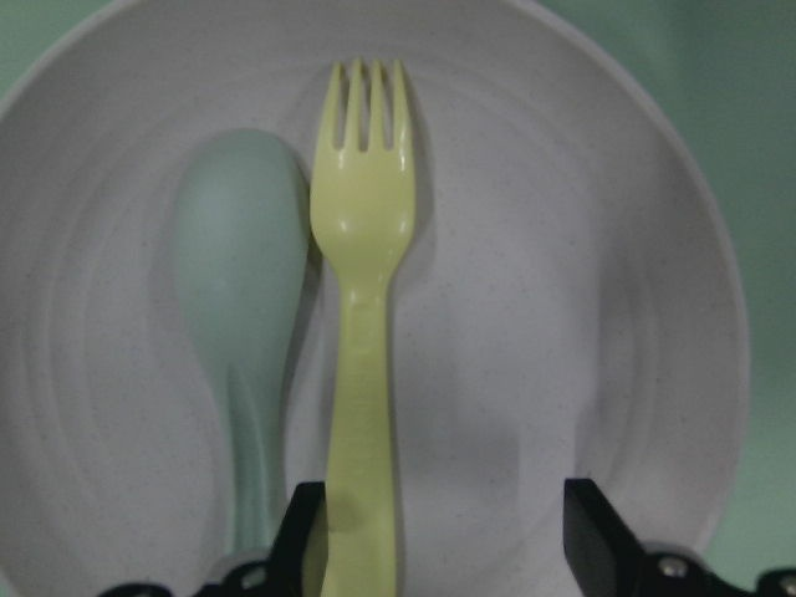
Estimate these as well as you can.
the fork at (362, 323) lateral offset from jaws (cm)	2.2 to the left
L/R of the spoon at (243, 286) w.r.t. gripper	left
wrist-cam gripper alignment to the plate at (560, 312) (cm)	3.1 to the right, 5.4 up
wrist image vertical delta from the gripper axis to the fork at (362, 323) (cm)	5.2 up
